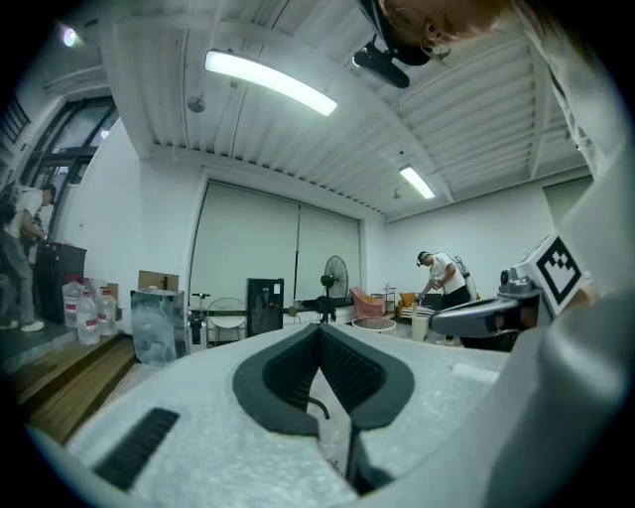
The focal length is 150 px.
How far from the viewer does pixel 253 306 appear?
1.464m

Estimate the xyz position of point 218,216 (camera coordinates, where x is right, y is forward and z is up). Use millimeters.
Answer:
(-1688, 2238, 558)

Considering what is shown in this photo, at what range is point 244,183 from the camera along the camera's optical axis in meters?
2.449

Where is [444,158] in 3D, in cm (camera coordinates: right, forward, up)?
(209.6, 179.9, 151.6)

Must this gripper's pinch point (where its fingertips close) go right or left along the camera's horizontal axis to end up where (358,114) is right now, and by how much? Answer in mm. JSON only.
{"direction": "right", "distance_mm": 486}

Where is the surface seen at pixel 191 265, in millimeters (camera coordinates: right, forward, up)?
(-1962, 1915, -246)

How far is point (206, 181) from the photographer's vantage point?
6.833ft

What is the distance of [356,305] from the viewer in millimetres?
2944

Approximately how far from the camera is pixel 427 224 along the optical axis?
135.03 inches

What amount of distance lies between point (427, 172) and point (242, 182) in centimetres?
345.0

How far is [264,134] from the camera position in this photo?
69.79 inches

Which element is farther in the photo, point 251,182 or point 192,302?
point 251,182

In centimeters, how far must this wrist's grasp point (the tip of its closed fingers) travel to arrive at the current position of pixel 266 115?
232.2

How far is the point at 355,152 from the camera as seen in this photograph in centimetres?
209.1

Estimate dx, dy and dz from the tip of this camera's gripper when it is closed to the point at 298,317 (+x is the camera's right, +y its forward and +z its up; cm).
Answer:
(-36.9, 242.0, -117.6)

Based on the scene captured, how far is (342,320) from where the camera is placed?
3.065 metres

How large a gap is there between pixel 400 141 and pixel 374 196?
1.740 metres

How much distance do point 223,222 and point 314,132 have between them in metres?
2.007

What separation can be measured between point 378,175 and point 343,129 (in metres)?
1.249

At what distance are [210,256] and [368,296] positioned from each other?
325.6 cm

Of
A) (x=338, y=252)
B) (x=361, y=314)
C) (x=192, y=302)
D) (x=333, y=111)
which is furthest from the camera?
(x=338, y=252)

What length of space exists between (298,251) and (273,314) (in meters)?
1.603

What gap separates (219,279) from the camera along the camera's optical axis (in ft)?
6.991

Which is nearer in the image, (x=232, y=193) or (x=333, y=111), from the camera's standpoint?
(x=333, y=111)

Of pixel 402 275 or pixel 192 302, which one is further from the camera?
pixel 402 275

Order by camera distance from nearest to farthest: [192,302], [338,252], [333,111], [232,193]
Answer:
[333,111]
[192,302]
[232,193]
[338,252]

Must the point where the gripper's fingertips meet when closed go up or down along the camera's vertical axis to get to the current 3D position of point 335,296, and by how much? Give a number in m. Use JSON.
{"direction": "down", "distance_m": 0.737}
